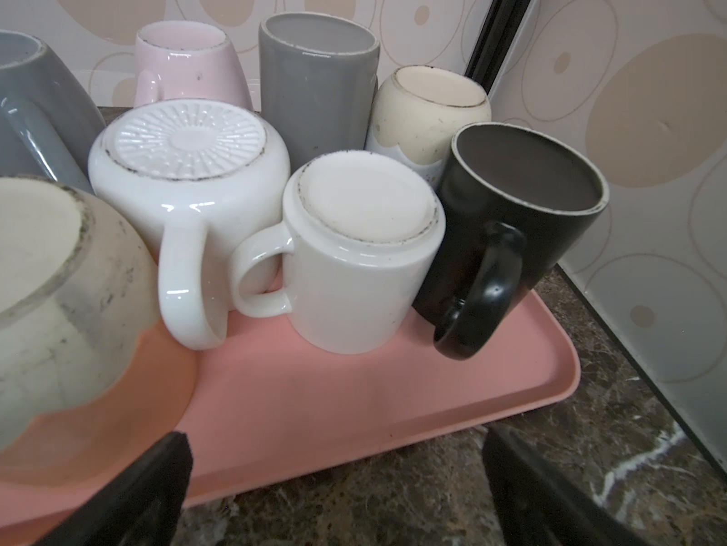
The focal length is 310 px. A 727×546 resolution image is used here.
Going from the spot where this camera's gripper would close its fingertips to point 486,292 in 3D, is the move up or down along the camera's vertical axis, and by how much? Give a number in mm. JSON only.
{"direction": "up", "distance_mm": 42}

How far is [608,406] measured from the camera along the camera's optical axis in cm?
20.2

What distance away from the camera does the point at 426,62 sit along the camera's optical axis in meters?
0.410

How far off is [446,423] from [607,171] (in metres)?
0.284

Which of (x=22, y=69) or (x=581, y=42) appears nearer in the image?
(x=22, y=69)

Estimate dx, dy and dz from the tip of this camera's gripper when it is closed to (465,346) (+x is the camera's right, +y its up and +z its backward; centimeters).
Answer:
(5.5, 1.8, -5.0)

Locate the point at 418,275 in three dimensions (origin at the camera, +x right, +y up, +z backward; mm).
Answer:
(25, -1, -144)

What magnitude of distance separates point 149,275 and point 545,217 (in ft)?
0.531

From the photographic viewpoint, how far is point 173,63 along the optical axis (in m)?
0.165

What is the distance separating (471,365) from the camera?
0.646 ft

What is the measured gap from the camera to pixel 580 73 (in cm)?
32.1

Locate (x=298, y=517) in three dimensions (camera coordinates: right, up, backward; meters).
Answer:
(-0.030, -0.102, -0.135)

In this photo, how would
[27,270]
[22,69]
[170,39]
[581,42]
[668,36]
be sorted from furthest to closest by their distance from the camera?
[581,42]
[668,36]
[170,39]
[22,69]
[27,270]

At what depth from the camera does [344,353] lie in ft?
0.598

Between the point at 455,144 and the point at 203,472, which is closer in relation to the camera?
the point at 203,472

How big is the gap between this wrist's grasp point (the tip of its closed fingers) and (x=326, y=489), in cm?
6.8

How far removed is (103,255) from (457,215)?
0.148 m

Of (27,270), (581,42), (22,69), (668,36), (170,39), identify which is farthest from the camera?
(581,42)

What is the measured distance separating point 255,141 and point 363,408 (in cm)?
14.2

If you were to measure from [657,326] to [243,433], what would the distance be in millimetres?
337

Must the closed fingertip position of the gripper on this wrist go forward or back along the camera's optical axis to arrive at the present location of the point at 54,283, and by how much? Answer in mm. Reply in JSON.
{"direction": "back", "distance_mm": 17}

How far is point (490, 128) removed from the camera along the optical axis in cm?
18.0

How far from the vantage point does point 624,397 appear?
0.208 meters

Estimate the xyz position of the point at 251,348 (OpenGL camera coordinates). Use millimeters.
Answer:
(-66, -41, -174)

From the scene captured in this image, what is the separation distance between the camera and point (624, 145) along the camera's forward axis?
292 mm

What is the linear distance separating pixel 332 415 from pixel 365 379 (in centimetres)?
2.7
